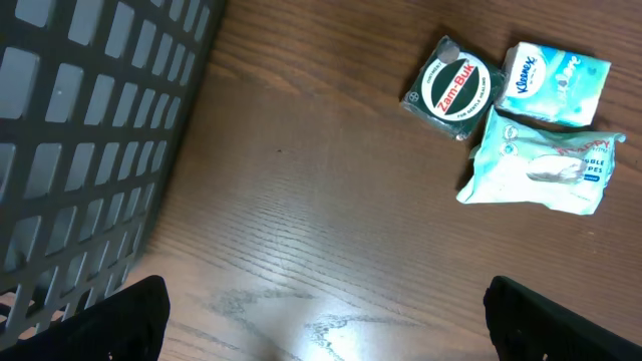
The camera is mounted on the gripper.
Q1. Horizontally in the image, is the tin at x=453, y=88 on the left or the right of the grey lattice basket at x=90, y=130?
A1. right

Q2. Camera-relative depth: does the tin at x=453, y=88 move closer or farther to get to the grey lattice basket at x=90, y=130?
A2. closer

